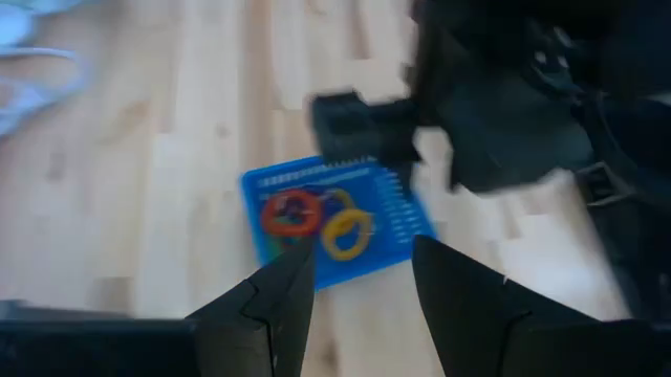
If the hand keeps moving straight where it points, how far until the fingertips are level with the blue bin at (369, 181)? approx. 25.6 cm
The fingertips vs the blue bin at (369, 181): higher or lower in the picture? lower
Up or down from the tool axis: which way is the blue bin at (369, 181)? down
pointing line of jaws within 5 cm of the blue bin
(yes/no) no
